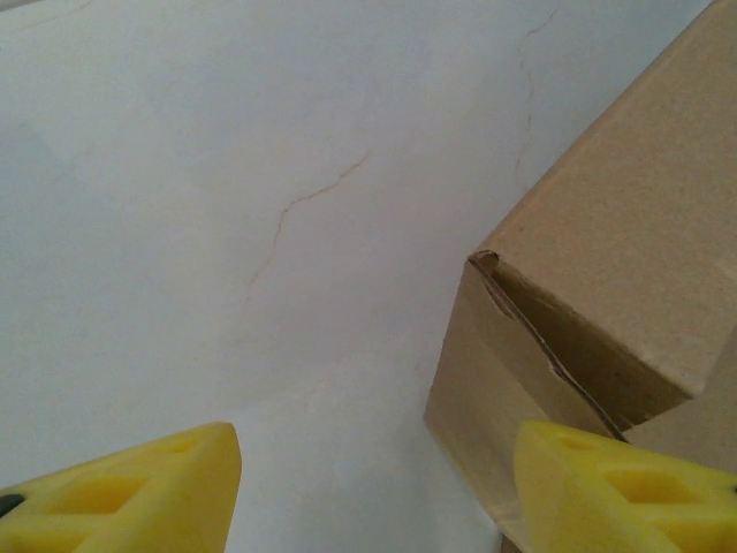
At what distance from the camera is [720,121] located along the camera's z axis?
111 millimetres

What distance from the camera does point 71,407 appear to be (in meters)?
0.236

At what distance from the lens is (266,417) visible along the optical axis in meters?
0.235

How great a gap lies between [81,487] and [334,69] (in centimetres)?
33.7

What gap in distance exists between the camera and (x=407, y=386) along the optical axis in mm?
242

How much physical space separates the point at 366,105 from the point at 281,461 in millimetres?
244

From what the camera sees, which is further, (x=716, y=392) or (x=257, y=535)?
(x=716, y=392)

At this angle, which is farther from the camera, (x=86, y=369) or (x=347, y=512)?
(x=86, y=369)

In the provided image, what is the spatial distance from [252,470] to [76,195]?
21.3 cm

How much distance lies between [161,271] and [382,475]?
0.172 metres

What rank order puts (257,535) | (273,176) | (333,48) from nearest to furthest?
(257,535) → (273,176) → (333,48)

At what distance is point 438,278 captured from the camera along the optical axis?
0.270 meters

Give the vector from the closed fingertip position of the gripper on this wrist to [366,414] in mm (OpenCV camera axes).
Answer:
(-3, 37, 142)

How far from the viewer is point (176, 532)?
6.7 cm

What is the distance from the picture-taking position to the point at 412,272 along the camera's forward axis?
271 mm

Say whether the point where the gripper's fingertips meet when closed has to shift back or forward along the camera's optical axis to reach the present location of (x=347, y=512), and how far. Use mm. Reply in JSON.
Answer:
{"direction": "forward", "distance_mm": 122}

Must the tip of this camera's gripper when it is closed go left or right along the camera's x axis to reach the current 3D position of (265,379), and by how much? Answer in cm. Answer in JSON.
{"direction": "left", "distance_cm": 5.7}

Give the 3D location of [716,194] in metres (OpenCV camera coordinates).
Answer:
(0.078, -0.018, 0.101)

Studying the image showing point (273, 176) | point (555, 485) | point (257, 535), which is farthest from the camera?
point (273, 176)

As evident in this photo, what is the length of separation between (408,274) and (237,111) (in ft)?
0.580

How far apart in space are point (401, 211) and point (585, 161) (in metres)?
0.188

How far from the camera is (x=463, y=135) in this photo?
31.8cm

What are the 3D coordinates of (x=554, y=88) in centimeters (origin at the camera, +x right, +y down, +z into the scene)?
(14.0, -14.2, 34.0)

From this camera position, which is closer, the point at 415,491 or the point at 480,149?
the point at 415,491

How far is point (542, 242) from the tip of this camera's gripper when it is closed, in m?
0.055

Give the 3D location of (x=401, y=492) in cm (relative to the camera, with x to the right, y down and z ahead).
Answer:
(1.6, 10.6, 22.0)

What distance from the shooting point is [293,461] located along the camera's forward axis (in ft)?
0.740
